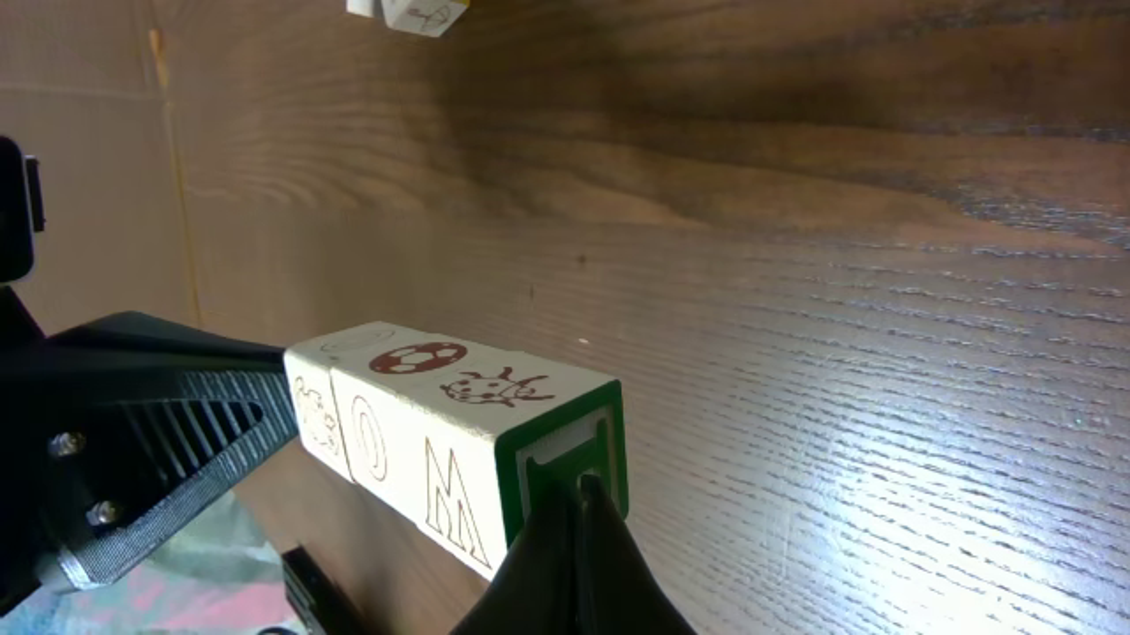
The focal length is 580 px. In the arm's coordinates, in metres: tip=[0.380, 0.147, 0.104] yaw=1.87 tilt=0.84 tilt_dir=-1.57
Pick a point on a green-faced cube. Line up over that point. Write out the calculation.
Green-faced cube: at (468, 424)
Spot straight below the gripper: (836, 380)
Offset right in the image ≈ -0.013 m
Offset up in the image ≈ 0.016 m, ignoring height (the point only appears below the landing spot because of the viewpoint)
Image right, in the arm's axes = (cos(yaw), sin(yaw)) = (cos(1.87), sin(1.87)) = (-0.295, 0.956)
Image up, in the arm's axes = (-sin(yaw), cos(yaw)) = (-0.956, -0.295)
Move = offset right × image right + offset up × image up = -0.013 × (-0.295, 0.956) + 0.016 × (-0.956, -0.295) = (-0.011, -0.017) m
New position = tip + move = (0.380, 0.147) + (-0.011, -0.017) = (0.369, 0.130) m
Distance to move = √((-0.011)² + (-0.017)²) = 0.02025 m
Lined up before the move (within 0.02 m)? 0.02025 ≥ 0.02, so no
